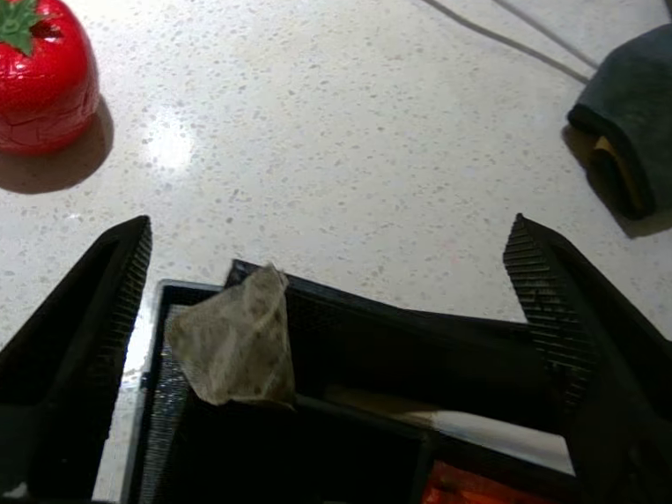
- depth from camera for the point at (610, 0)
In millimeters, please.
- 442 mm
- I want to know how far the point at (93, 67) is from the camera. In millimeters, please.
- 277 mm
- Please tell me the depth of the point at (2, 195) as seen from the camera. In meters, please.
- 0.272 m
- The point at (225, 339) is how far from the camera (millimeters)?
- 167 mm
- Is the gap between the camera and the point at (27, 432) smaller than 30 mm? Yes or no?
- no
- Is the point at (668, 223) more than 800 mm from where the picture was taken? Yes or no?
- no
